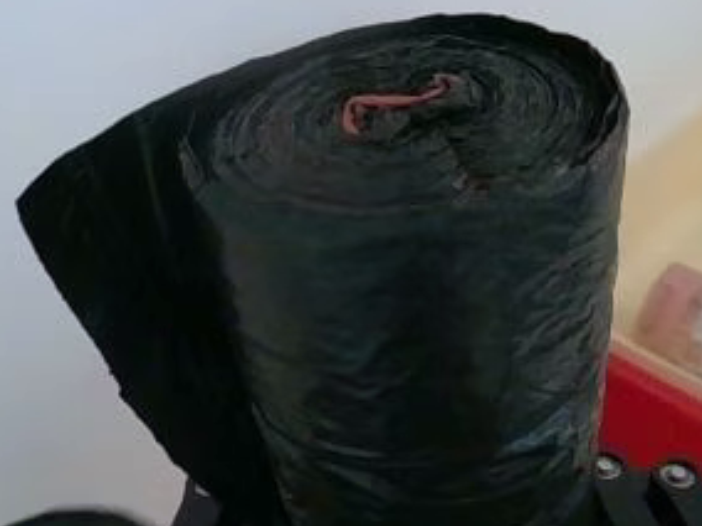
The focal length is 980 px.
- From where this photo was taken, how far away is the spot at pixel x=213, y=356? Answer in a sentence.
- The depth is 4.7 inches.
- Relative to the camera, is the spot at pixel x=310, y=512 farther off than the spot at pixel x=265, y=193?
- yes
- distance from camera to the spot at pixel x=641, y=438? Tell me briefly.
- Roughly 15.9 inches.
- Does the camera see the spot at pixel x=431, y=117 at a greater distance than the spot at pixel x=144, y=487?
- no
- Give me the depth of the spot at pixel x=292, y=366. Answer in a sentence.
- It's roughly 4.0 inches from the lens.
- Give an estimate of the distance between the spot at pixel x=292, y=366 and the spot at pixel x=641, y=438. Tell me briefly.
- About 13.1 inches apart.
